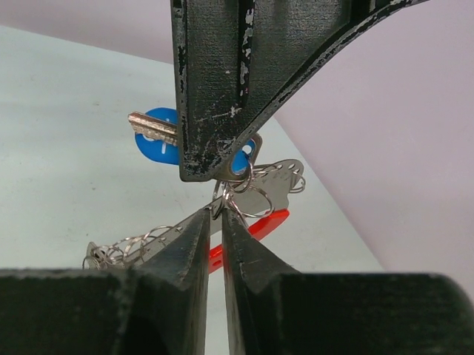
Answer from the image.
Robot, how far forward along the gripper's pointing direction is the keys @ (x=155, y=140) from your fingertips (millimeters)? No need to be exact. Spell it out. ten millimetres
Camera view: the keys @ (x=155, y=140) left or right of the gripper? left
